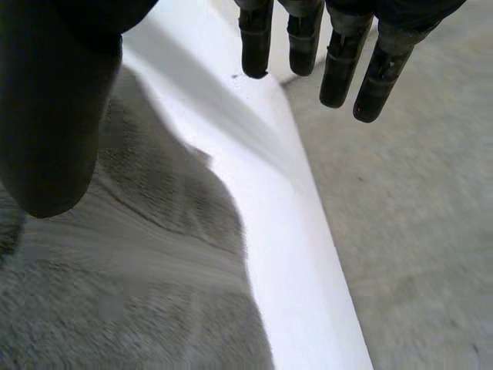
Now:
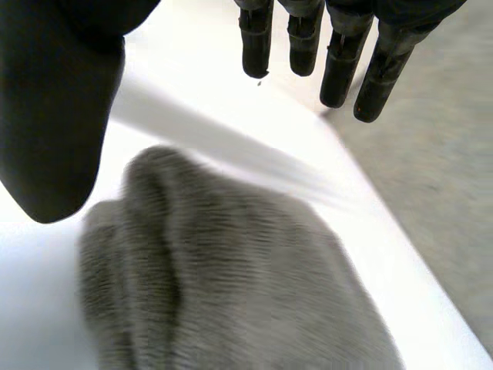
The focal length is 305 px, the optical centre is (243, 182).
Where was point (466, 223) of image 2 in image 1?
[380, 218]
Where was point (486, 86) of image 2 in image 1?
[431, 99]
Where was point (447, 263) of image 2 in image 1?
[354, 250]
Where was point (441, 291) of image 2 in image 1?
[342, 273]
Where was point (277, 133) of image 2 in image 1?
[231, 89]
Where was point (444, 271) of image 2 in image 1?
[350, 257]
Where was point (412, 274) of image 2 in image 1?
[322, 254]
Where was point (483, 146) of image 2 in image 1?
[413, 153]
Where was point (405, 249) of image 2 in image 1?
[323, 230]
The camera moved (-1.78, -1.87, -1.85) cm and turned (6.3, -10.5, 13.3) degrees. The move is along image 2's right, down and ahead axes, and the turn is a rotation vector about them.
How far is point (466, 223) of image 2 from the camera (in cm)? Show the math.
In image 1: (380, 218)
Lens distortion: small
Corrected for the turn = (380, 218) rotated by (-6.3, 10.5, -13.3) degrees = (466, 214)
Shift in y = 214 - 223 = -9 px, too small to triangulate
Estimated depth ≈ 56.8 cm
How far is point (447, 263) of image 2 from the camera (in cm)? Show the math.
In image 1: (354, 250)
Lens distortion: small
Corrected for the turn = (354, 250) rotated by (-6.3, 10.5, -13.3) degrees = (446, 256)
Shift in y = 256 - 263 = -7 px, too small to triangulate
Estimated depth ≈ 57.7 cm
